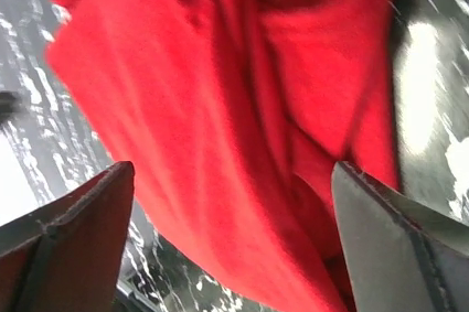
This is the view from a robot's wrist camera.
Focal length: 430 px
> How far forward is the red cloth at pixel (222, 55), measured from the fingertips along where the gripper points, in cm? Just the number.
5.6
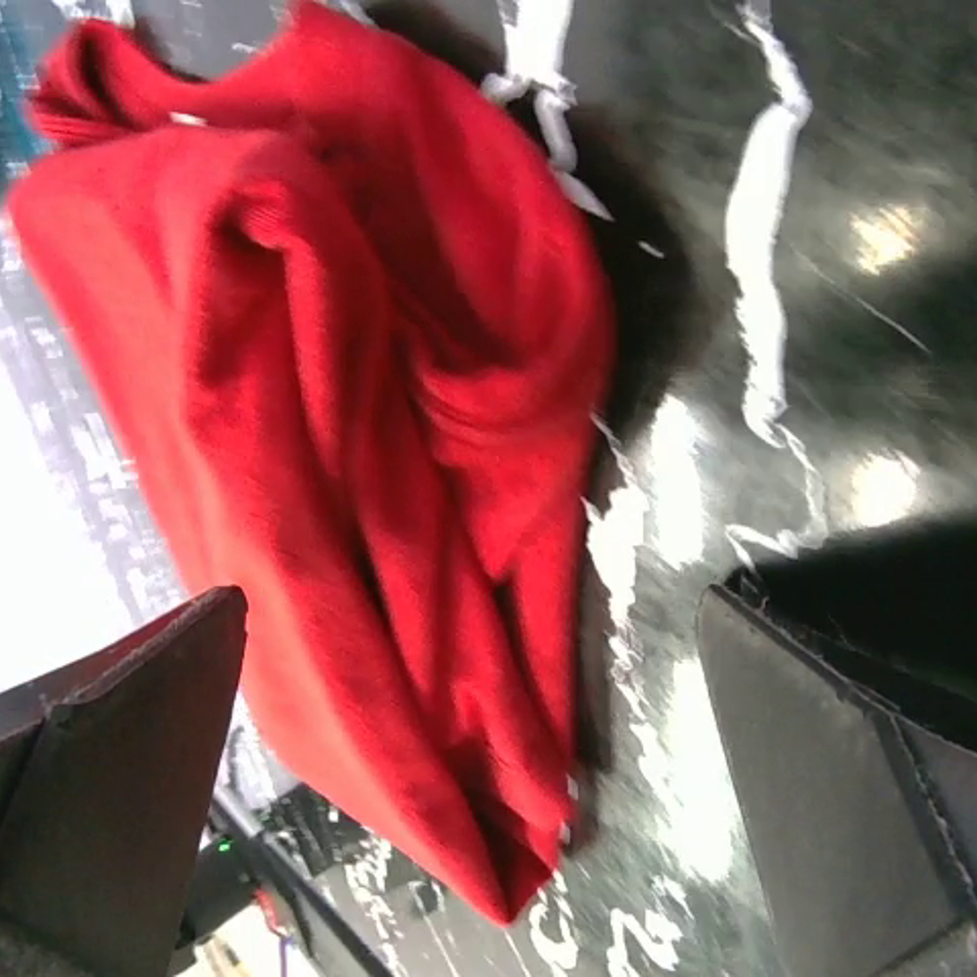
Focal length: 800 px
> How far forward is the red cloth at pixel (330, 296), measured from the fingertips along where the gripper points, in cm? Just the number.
2.8
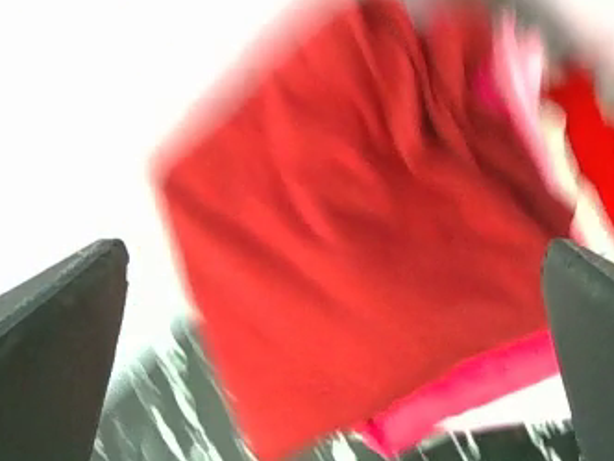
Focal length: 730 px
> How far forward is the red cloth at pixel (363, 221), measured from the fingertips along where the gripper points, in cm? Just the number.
16.1
